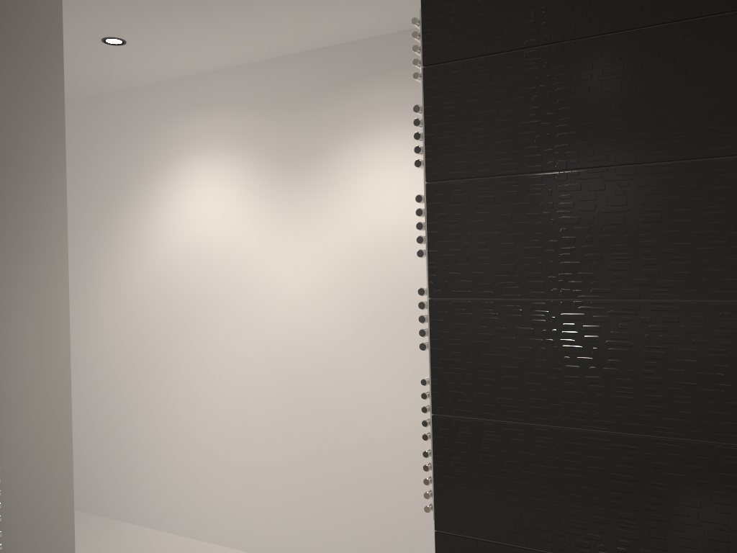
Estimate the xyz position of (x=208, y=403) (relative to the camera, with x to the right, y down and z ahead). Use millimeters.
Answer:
(-863, 798, 3438)

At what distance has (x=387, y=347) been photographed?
2926 millimetres

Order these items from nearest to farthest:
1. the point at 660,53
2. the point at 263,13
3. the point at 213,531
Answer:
the point at 660,53, the point at 263,13, the point at 213,531

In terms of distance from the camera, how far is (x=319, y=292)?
10.2 ft

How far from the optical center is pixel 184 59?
10.5ft

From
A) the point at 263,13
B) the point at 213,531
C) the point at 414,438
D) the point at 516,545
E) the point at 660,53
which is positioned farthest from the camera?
the point at 213,531

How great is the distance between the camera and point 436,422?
1.53m

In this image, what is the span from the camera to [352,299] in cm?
301

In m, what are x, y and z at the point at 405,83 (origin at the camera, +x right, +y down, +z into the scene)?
(0.17, -0.78, 2.87)

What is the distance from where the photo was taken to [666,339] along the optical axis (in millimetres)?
1294

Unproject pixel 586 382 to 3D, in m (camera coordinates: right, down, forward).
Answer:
(0.47, 0.27, 1.37)

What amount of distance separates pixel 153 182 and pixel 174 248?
40cm

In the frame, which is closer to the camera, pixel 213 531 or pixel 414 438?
pixel 414 438

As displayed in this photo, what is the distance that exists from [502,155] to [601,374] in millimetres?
523

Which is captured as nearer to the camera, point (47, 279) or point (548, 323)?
point (548, 323)

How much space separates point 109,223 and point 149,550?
6.03ft

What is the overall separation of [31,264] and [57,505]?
738 mm

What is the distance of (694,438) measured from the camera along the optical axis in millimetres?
1272

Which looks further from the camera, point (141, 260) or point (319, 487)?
point (141, 260)

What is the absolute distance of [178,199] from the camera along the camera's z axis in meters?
3.53

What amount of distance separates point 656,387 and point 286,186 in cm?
222

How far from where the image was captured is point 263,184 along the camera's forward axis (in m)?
3.25

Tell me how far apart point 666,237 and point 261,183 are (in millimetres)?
2299
